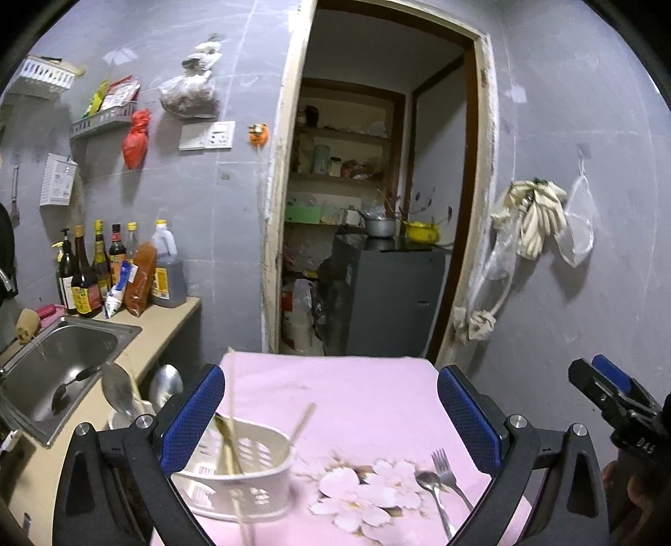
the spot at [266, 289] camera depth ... 30.8 in.
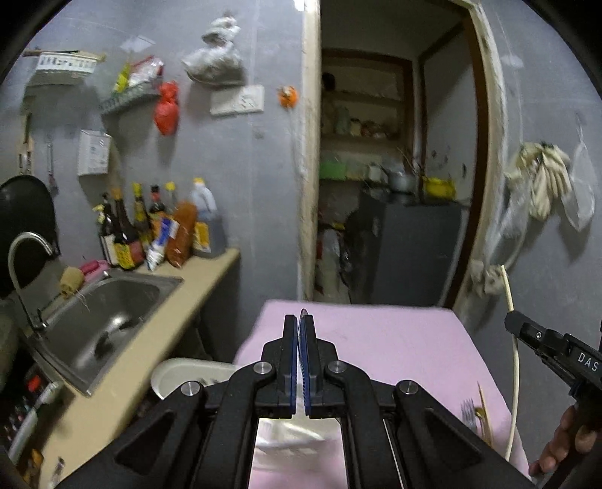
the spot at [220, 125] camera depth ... 24.1 in.
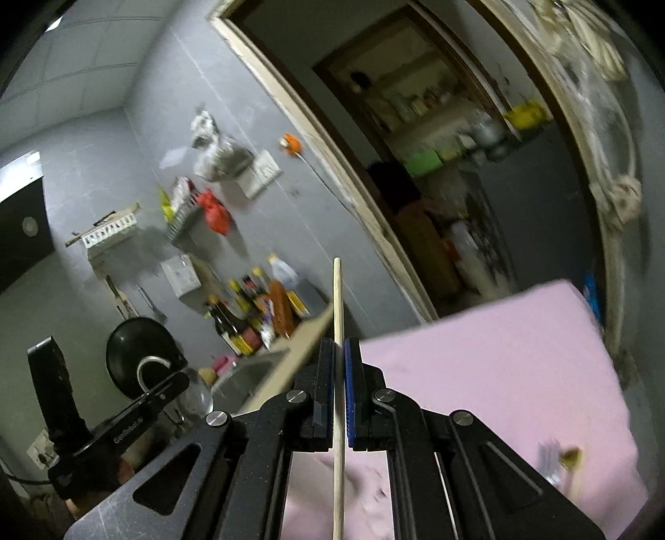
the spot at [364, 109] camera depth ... 62.4 in.
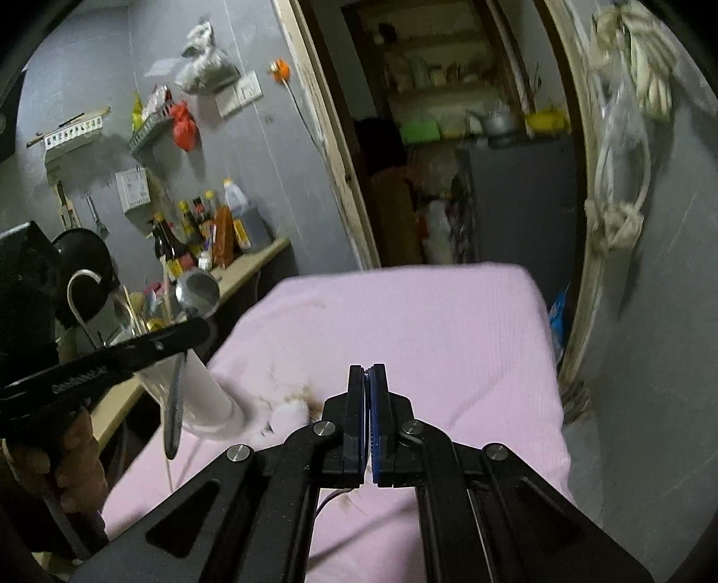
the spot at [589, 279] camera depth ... 24.5 in.
